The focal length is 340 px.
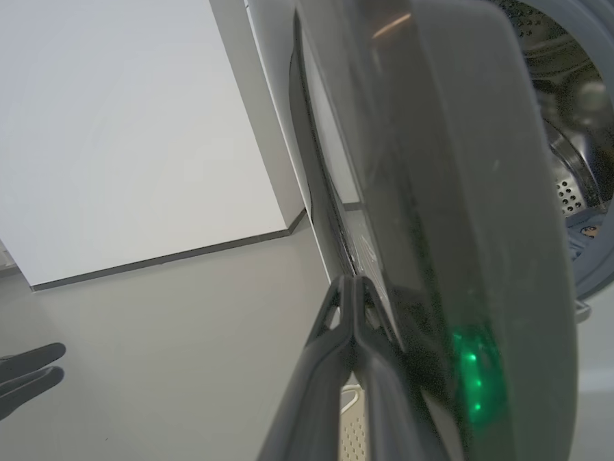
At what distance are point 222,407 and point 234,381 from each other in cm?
6.6

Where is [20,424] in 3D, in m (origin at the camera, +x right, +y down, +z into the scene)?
(-0.711, 0.482, 0.874)

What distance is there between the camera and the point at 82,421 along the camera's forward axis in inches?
32.36

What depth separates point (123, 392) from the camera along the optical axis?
2.877ft

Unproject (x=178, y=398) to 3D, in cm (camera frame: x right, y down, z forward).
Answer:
(-28.9, 38.1, 79.2)

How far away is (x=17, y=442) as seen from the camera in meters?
0.821

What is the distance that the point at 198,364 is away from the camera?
2.896 feet

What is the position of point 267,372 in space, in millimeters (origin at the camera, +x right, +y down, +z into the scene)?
(-88, 318, 768)

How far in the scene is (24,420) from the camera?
0.883 m

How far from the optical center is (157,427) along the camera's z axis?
0.728m

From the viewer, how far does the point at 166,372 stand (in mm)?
894

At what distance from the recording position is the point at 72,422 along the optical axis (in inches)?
32.70

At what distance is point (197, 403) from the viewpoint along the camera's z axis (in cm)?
75.7
